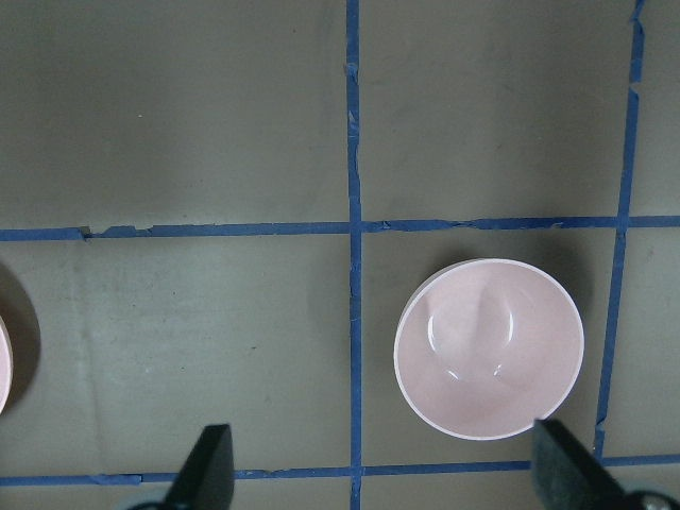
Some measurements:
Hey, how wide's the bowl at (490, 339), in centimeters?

14.6 cm

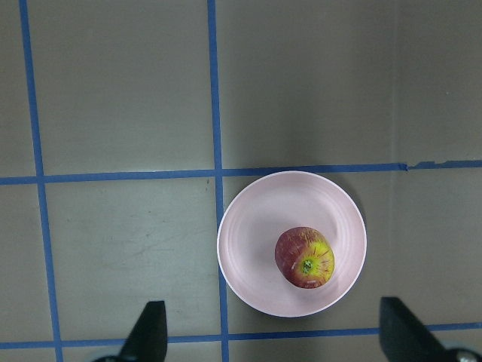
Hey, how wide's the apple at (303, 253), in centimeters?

7.3 cm

